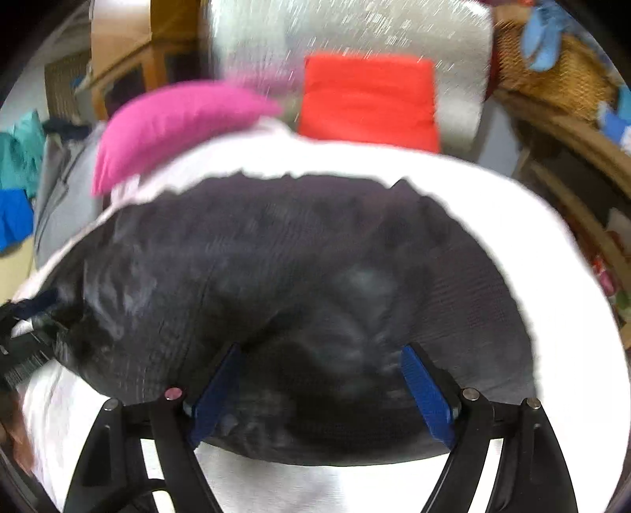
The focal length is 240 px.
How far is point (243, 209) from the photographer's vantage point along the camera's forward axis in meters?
0.224

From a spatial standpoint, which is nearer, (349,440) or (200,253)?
(349,440)

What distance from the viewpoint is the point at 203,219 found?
21.7 centimetres

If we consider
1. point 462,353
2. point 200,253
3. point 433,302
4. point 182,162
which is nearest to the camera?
point 462,353

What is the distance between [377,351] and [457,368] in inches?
2.17

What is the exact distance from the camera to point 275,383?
0.134 meters

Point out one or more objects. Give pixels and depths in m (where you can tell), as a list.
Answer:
- jacket (296, 245): 0.191 m
- wicker basket (559, 75)

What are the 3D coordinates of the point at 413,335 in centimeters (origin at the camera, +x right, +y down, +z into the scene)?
(6.4, 3.9, 15.1)

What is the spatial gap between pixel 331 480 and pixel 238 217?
0.736ft

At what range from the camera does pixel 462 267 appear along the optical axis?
174 millimetres

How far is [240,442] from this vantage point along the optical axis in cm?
11.0

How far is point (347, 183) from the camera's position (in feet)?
0.855

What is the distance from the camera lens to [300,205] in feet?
0.739

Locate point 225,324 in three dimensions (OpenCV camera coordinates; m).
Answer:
(-0.064, 0.033, 0.156)

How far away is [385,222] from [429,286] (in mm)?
74

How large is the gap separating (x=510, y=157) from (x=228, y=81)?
3.558 feet

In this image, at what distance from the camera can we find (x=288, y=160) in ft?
1.372
